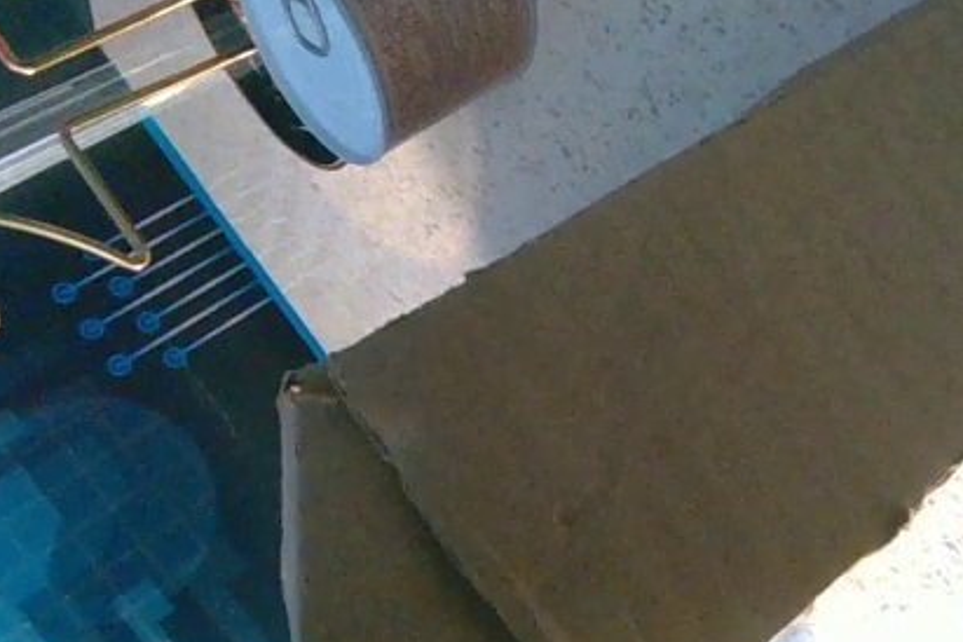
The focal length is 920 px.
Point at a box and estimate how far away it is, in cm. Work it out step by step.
Pixel: (586, 476)
Edge pixels: (623, 187), (849, 565)
Span in pixels = √((849 − 623)² + (565 − 187)²) = 440 px
Physical span ≈ 5.0 cm
Distance from the camera = focal length × physical span ÷ span in pixels = 920 × 5.0 ÷ 440 = 10.5 cm
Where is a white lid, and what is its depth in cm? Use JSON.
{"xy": [305, 33], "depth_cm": 28.1}
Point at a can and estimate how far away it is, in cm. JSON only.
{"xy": [390, 8], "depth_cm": 25.7}
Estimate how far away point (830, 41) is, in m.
0.213
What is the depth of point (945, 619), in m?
0.313
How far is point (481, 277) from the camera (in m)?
0.097
